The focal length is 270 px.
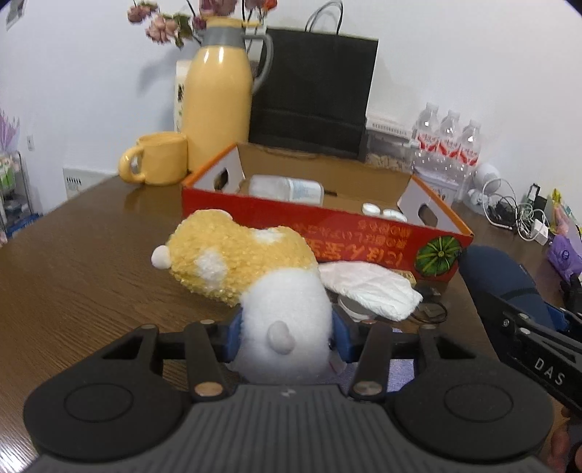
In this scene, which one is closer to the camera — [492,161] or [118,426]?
[118,426]

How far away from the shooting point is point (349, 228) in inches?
10.28

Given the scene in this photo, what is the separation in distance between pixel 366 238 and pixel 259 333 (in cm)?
17.7

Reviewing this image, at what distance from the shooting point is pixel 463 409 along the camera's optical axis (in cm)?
4.4

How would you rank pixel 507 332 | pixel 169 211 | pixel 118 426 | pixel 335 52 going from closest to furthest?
pixel 118 426 → pixel 507 332 → pixel 169 211 → pixel 335 52

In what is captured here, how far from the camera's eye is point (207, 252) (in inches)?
5.78

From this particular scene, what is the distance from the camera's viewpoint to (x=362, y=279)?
0.236 m

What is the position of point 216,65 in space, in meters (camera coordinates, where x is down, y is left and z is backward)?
(-0.313, 0.127, -0.392)

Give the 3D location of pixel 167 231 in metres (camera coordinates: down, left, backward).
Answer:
(-0.014, 0.148, -0.308)

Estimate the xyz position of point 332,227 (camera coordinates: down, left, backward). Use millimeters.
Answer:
(-15, -42, -262)

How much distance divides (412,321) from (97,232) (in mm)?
377

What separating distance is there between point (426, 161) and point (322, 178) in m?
0.306

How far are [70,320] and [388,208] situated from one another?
1.618 feet

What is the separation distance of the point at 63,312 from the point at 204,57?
1.481ft

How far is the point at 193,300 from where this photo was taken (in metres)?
0.223

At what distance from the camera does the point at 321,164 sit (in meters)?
0.448

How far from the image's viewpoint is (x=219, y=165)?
353mm

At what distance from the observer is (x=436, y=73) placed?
0.500 m

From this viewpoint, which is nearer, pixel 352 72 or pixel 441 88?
pixel 352 72

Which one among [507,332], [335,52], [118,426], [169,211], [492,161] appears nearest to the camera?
[118,426]

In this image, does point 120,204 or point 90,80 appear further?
point 90,80

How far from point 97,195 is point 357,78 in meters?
0.536

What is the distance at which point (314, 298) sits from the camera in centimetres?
13.7
